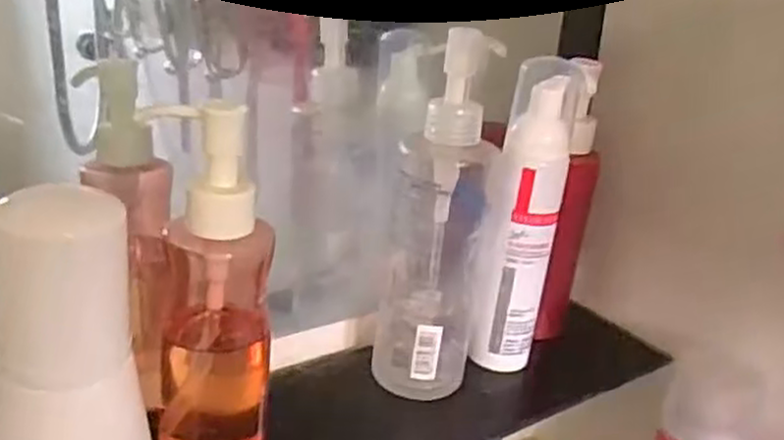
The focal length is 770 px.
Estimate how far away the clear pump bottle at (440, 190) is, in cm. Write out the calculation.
Opposite edges: (465, 28), (416, 399)
Real span: about 19.1 cm
Span in the image = sqrt((465 - 416)^2 + (399 - 28)^2) = 374 px
Distance = focal length * real span / span in the image = 770 * 19.1 / 374 = 39.3 cm
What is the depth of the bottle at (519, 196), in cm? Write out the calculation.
Opposite edges: (553, 56), (490, 370)
Real span: about 17.4 cm
Span in the image = sqrt((553 - 490)^2 + (370 - 56)^2) = 320 px
Distance = focal length * real span / span in the image = 770 * 17.4 / 320 = 41.9 cm
